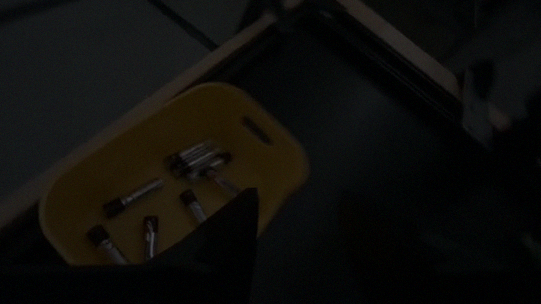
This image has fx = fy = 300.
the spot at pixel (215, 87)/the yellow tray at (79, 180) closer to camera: yellow tray at (79, 180)
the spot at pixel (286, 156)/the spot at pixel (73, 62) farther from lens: spot at pixel (73, 62)
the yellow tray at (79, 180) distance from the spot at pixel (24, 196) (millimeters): 48
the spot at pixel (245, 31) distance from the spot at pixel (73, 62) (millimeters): 1132
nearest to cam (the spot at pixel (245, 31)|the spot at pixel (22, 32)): spot at pixel (245, 31)
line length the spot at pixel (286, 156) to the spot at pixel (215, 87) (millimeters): 75
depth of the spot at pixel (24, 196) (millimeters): 191
